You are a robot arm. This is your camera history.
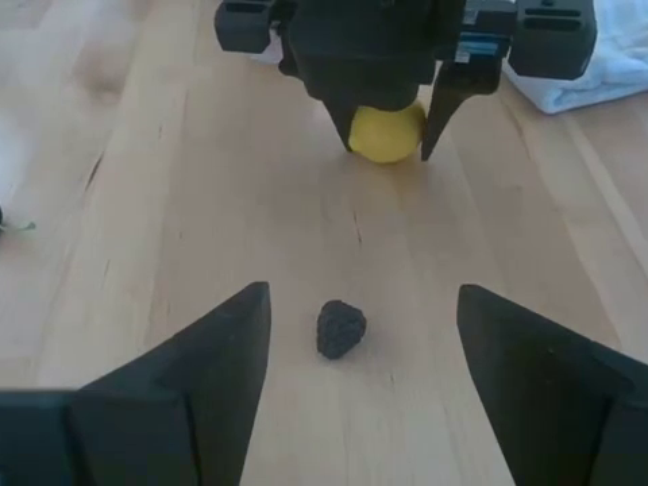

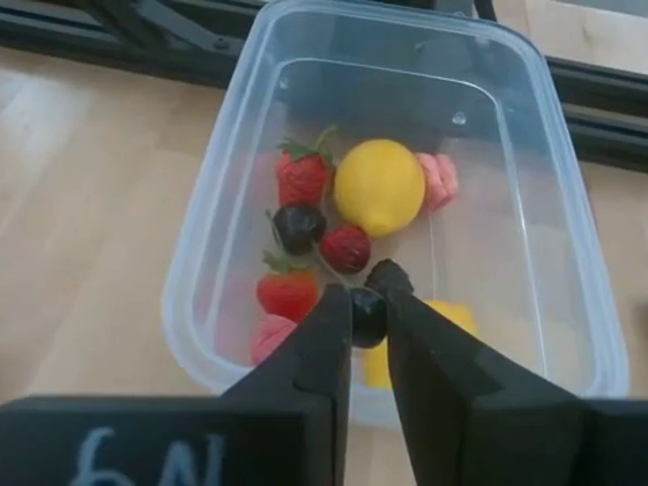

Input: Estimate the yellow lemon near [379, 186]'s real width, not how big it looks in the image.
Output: 0.044m
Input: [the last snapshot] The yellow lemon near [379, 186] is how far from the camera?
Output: 0.198m
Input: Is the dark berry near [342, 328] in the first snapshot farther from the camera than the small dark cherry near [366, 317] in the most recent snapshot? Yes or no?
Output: Yes
